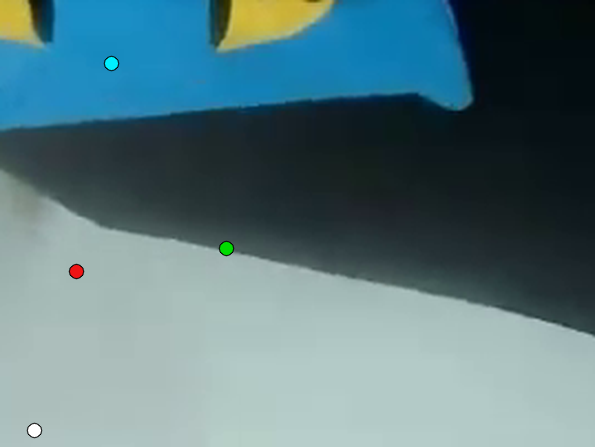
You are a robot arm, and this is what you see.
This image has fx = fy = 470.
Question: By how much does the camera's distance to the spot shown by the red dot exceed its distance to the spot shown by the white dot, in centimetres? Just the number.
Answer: 11.5

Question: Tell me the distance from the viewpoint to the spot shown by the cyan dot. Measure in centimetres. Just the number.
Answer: 21.9

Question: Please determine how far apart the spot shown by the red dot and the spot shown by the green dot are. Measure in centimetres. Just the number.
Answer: 29.3

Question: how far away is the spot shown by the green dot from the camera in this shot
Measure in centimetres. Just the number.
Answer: 53.6

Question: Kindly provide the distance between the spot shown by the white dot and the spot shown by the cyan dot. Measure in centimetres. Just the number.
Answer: 58.1

